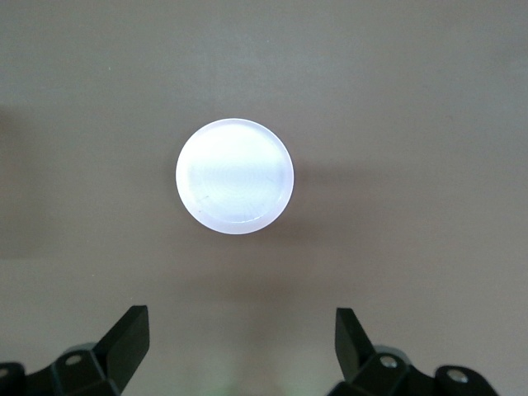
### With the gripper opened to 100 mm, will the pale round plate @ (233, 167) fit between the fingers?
No.

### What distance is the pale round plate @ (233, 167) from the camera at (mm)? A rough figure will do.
508 mm.

